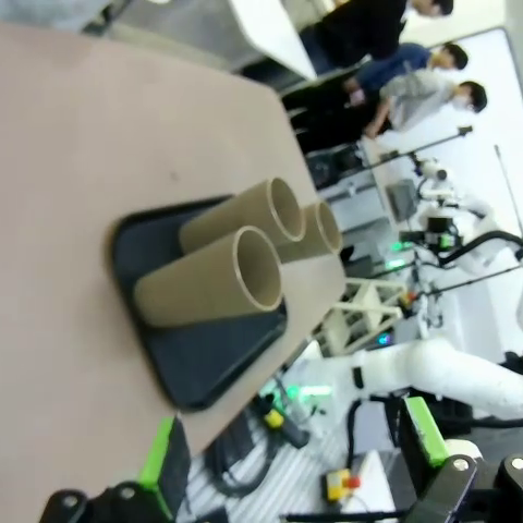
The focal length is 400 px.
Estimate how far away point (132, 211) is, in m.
0.49
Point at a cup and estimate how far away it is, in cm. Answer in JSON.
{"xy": [229, 278], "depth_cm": 36.7}
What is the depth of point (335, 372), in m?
0.96
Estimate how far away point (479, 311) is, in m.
2.22
